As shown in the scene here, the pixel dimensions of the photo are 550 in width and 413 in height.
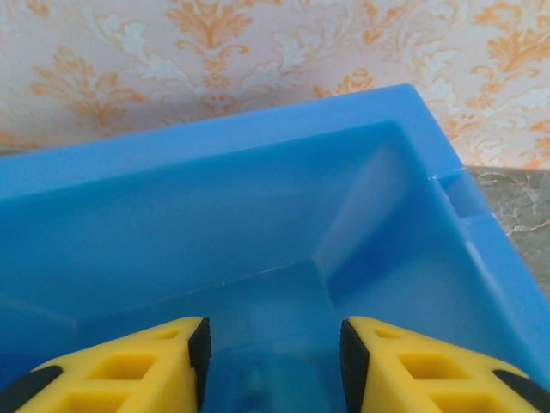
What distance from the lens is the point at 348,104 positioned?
90 mm

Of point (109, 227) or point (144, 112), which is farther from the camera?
point (144, 112)

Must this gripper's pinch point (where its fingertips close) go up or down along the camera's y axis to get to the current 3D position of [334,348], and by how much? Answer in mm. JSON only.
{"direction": "down", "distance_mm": 32}

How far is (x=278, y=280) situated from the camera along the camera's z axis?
0.17 m

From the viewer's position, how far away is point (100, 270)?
118mm

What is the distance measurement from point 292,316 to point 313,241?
0.04 metres

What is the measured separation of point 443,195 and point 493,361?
37 millimetres

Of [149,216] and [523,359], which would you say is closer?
[523,359]

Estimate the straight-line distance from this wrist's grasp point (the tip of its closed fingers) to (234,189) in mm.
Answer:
42

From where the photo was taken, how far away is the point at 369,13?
14.1cm

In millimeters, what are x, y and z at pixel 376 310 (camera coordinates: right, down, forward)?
(39, 38, 125)

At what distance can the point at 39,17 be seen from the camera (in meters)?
0.14

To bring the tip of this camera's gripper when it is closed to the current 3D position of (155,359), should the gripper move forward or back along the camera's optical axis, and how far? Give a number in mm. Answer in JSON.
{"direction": "back", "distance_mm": 27}

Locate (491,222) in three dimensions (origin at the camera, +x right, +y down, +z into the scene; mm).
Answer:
(51, 3, 78)

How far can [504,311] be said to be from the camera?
2.78 inches

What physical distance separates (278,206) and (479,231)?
0.191 feet

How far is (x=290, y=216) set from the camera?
122 millimetres

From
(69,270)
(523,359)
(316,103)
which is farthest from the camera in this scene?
(69,270)

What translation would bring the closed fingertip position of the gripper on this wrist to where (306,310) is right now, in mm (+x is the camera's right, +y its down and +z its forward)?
(16, 15, 71)

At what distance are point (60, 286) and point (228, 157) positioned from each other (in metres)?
0.08

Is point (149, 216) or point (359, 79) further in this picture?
point (359, 79)

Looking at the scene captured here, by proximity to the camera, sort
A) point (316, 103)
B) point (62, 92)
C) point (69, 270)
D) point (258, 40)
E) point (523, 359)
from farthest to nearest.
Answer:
point (62, 92) > point (258, 40) > point (69, 270) > point (316, 103) > point (523, 359)

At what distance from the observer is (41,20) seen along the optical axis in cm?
14.6

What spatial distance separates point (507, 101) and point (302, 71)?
114 millimetres

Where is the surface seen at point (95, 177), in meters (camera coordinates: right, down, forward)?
(-0.040, -0.007, 0.078)

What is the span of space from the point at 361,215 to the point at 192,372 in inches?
2.88

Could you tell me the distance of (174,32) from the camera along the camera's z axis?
14.9cm
